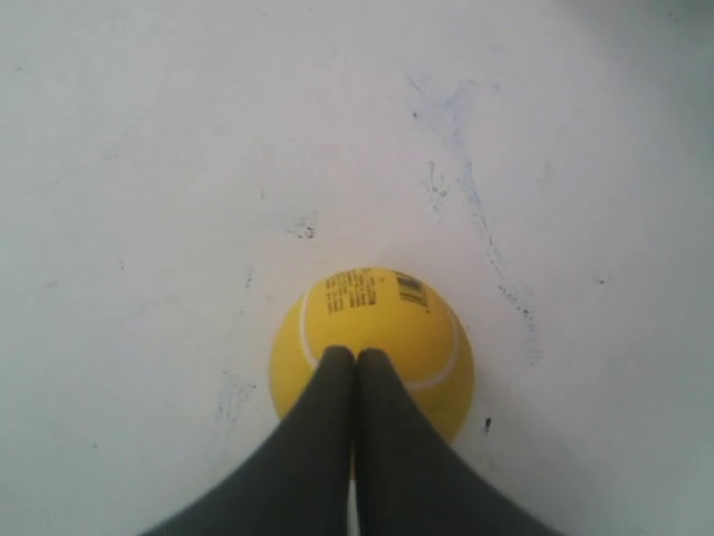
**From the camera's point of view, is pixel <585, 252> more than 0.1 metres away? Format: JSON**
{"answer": true}

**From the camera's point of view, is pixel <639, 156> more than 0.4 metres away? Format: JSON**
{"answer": false}

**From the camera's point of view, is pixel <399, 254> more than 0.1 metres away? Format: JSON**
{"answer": true}

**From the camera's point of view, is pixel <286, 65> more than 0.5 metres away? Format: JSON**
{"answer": false}

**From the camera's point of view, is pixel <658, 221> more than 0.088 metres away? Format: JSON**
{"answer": true}

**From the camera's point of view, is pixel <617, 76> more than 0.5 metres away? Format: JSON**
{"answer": false}

